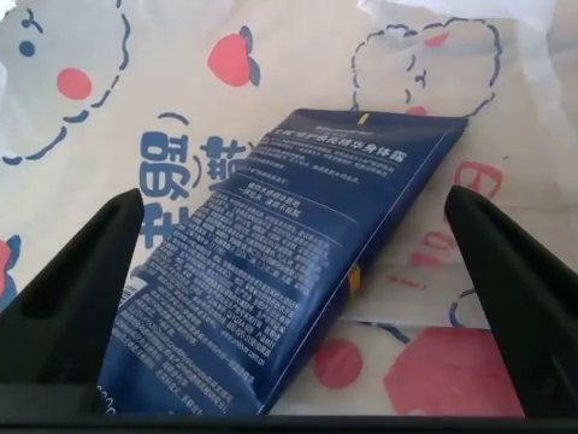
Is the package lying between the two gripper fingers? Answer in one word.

Yes

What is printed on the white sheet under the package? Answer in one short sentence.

It has cartoon-style outlines, characters and fruit-like shapes printed on it.

Please report the distance between the lens and the dark blue tube at <294, 289>. I need it in centimeters. A rough figure will do. Digits only.

13

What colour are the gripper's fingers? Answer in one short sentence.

The gripper's fingers are black.

